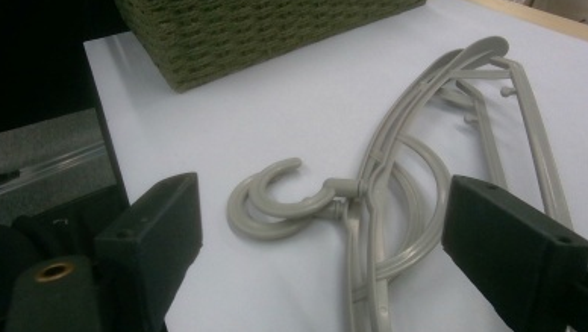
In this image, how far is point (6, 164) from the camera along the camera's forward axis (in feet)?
3.966

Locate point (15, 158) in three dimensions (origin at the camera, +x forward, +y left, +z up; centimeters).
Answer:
(122.7, 104.9, 2.9)

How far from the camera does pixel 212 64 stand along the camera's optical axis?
1.158ft

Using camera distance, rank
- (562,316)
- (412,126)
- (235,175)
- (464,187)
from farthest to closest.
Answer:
(412,126) → (235,175) → (464,187) → (562,316)

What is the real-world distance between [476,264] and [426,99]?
222mm

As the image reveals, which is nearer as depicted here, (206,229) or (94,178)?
(206,229)

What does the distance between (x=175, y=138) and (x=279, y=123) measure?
0.097 metres

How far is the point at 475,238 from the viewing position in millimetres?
87

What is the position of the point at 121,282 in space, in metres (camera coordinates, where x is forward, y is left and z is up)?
(0.066, 0.035, -0.024)

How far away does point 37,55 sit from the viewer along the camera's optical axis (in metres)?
1.089

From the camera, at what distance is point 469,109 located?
298 millimetres

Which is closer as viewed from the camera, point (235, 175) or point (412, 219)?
point (412, 219)

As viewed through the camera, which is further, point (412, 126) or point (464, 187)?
point (412, 126)

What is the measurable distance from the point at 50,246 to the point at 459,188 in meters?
0.332

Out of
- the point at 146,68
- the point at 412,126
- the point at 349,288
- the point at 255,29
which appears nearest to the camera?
the point at 349,288

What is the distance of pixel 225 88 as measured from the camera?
1.155 feet

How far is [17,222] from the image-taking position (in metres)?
0.313

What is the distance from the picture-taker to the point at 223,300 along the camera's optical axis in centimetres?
19.4

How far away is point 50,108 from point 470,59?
1416 mm

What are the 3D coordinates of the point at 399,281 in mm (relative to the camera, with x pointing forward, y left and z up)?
(196, -63, -69)

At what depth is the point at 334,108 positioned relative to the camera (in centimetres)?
31.6

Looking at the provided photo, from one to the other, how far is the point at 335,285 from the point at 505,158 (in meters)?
0.173

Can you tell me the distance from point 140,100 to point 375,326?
31.1 cm
